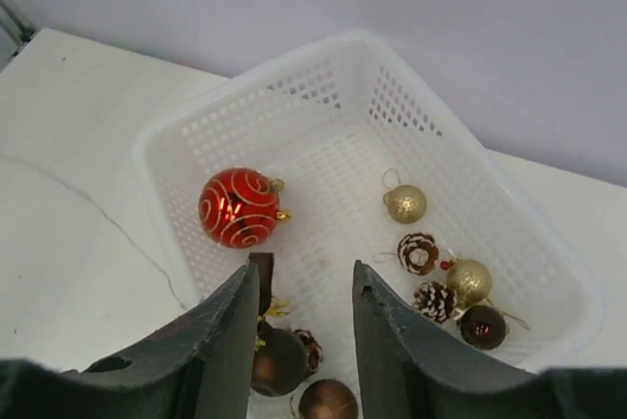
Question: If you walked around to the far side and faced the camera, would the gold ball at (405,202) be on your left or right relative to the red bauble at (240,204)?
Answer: left

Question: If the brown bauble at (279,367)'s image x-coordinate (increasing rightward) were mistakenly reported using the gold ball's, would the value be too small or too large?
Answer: too large

